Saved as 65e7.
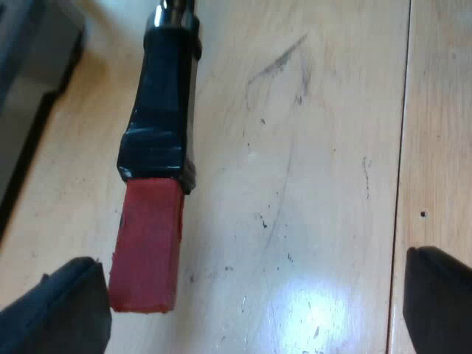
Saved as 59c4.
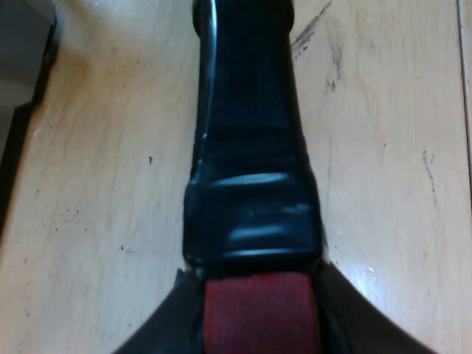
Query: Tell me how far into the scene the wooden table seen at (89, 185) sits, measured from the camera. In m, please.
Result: 0.260
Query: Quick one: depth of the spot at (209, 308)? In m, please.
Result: 0.089
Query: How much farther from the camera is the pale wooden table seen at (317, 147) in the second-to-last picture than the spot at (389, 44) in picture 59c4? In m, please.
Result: 0.043
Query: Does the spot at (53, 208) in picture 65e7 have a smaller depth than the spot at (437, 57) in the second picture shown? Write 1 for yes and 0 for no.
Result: 0
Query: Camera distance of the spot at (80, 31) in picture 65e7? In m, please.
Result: 0.350
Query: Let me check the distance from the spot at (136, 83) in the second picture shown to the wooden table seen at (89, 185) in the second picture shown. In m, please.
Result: 0.070
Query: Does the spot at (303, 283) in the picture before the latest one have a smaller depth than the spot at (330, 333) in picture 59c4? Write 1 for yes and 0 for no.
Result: 0
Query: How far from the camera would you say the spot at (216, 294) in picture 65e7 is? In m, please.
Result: 0.275
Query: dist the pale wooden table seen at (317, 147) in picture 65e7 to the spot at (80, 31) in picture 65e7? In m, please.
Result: 0.205
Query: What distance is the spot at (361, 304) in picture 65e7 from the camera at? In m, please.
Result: 0.265
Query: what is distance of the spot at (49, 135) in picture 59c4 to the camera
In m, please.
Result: 0.275
